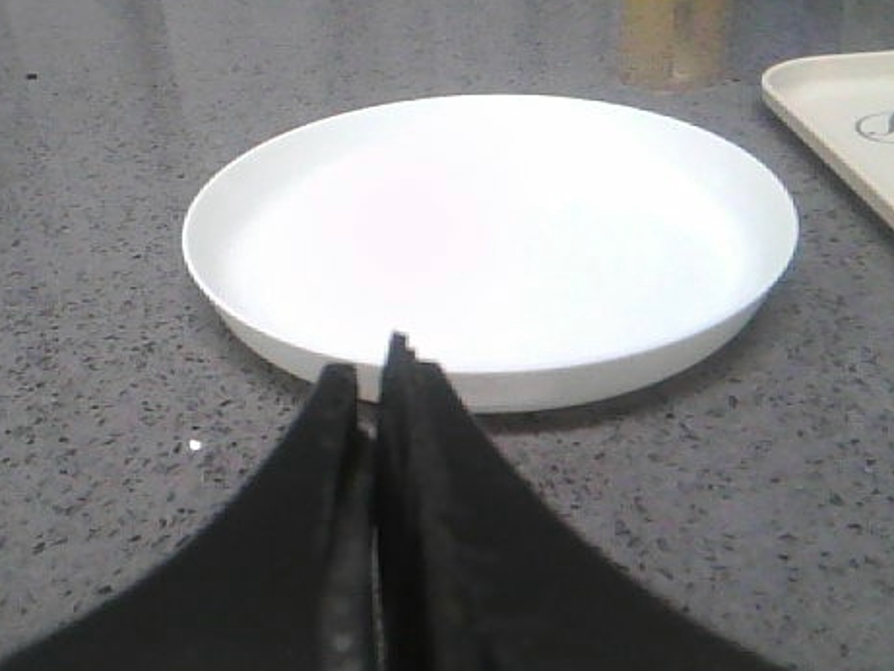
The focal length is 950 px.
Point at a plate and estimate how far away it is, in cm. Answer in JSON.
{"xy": [491, 233], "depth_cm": 31.7}
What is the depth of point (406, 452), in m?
0.096
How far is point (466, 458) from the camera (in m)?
0.092
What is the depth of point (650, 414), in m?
0.229
